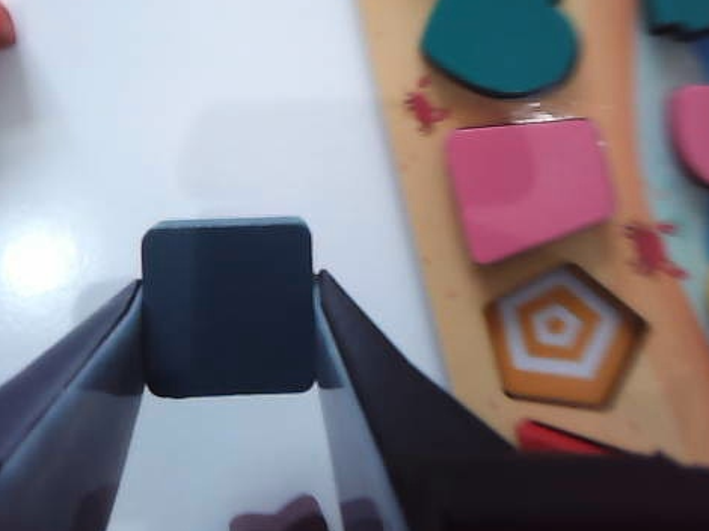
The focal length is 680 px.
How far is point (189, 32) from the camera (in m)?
0.190
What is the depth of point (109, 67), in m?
0.188
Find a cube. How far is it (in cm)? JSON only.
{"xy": [228, 305], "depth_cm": 11.9}
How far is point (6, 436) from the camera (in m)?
0.069
